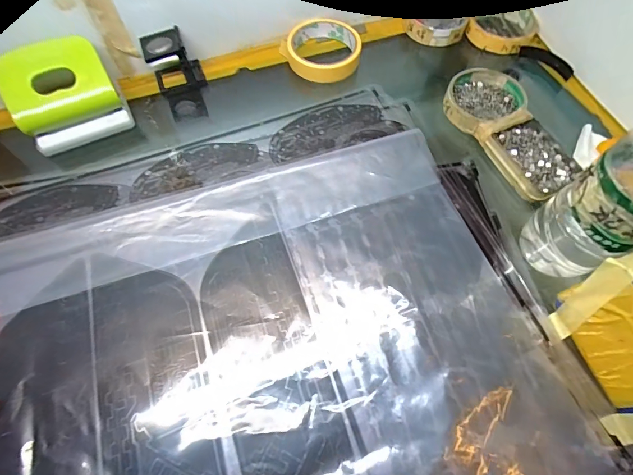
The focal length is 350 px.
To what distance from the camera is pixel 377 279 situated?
1.010 feet

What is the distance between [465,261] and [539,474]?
0.161 m

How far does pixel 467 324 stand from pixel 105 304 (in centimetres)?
30.2

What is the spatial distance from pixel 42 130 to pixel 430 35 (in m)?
0.461

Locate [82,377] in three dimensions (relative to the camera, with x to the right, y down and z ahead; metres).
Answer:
(-0.180, 0.108, 0.270)

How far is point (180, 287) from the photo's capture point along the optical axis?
302mm

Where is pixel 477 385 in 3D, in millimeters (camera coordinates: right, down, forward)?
(123, 113, 269)

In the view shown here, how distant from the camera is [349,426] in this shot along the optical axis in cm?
25.6

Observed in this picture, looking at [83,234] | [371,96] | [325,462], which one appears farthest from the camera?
[371,96]

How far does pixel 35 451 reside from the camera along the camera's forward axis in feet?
0.811

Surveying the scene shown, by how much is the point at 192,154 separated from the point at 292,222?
136 millimetres

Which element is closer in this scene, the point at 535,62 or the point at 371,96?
the point at 371,96

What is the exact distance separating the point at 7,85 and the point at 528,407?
1.676 feet

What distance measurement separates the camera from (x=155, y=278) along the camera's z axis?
306 mm

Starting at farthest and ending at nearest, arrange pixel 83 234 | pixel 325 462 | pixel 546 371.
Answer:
pixel 83 234
pixel 546 371
pixel 325 462

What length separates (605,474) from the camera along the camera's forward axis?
9.61 inches

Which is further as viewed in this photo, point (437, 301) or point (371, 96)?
point (371, 96)

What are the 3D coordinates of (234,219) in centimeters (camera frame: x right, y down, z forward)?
(-7.8, -1.7, 33.2)

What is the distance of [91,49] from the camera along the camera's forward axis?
346 millimetres

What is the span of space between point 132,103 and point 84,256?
0.728 ft

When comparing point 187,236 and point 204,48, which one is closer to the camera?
point 187,236

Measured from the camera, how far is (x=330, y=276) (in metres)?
0.309

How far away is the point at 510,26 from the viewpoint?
0.480 metres
